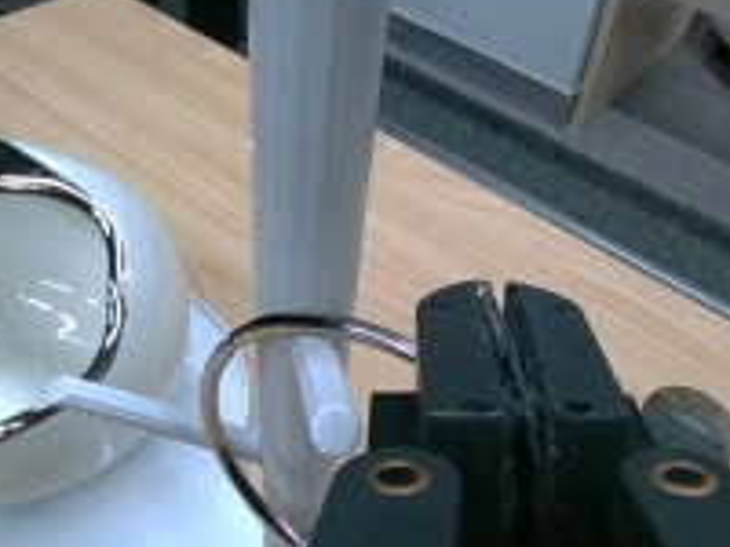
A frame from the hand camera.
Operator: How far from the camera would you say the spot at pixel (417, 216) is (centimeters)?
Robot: Its depth is about 47.6 centimeters.
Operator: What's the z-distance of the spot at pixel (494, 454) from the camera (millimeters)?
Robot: Looks like 78 millimeters.
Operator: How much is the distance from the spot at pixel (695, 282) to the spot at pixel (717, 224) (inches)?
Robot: Around 7.1 inches.
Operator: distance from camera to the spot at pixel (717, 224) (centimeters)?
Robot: Depth: 145.3 centimeters.
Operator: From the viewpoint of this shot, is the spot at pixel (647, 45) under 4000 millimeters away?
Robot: Yes.
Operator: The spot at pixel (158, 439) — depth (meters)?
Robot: The spot at pixel (158, 439) sits about 0.338 meters away.
